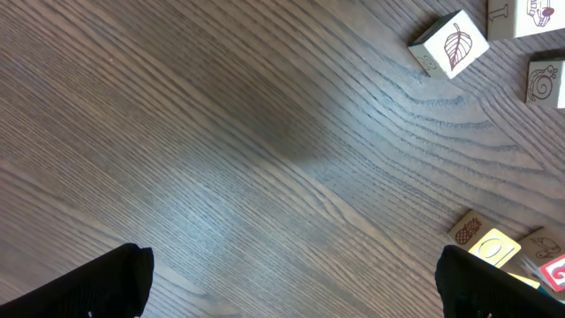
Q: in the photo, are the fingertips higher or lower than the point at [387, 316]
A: Higher.
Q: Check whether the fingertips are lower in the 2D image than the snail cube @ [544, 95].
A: Yes.
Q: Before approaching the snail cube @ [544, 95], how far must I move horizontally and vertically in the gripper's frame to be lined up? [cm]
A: Right: 17.9 centimetres; up: 2.6 centimetres.
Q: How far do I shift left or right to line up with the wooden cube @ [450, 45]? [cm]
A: Right: 10.5 centimetres.
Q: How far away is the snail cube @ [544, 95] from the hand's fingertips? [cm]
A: Approx. 21.9 centimetres.
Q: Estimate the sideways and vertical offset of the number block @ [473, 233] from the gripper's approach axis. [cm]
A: Right: 15.1 centimetres; down: 7.9 centimetres.
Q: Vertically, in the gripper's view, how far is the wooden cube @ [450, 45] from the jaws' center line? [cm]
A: Up: 5.8 centimetres.
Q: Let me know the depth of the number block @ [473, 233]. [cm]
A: Approx. 22.4 centimetres.
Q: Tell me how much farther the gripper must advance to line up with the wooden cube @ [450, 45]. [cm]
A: Approx. 12.0 centimetres.
